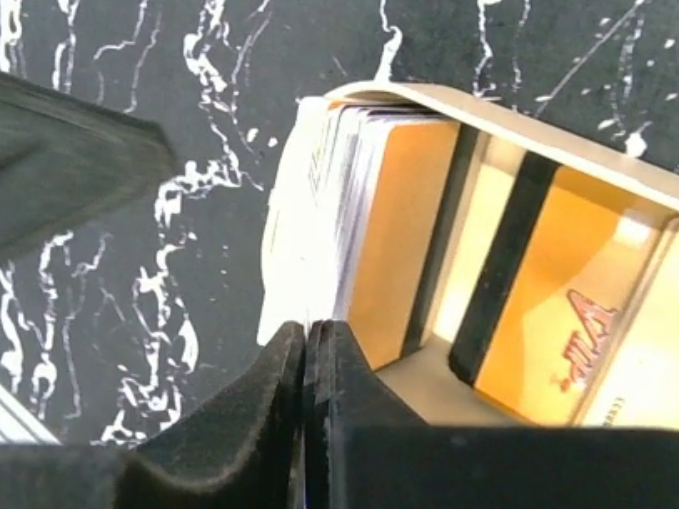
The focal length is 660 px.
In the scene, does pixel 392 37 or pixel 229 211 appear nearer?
pixel 392 37

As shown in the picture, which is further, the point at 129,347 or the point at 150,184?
the point at 129,347

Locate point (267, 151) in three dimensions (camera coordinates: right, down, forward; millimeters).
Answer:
(-31, -44, 280)

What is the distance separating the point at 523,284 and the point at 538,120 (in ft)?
0.173

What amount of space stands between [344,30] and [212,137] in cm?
8.4

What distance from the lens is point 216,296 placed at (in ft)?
1.045

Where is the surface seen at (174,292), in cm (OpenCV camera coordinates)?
(-8.5, 2.0, 33.7)

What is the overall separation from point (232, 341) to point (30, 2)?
217 millimetres

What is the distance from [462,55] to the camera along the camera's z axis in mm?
221

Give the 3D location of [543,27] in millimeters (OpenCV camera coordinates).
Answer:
(64, -71, 204)

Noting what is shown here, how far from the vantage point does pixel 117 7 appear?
317 millimetres

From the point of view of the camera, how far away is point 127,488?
35 millimetres

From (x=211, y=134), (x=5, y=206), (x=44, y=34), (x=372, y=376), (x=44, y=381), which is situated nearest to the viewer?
(x=372, y=376)

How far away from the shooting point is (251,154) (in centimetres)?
28.6

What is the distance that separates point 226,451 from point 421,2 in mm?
192

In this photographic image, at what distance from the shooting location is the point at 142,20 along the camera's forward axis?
0.309 meters

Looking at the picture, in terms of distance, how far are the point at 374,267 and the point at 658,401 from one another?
0.295ft

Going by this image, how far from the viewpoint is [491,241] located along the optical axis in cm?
21.6

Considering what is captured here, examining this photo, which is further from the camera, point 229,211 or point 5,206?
point 229,211

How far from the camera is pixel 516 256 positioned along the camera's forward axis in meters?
0.210

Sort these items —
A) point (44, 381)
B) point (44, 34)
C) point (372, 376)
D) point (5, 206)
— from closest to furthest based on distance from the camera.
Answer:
point (372, 376) < point (5, 206) < point (44, 34) < point (44, 381)

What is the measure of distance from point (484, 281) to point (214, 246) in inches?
5.60

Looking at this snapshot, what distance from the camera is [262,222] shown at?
29.0cm
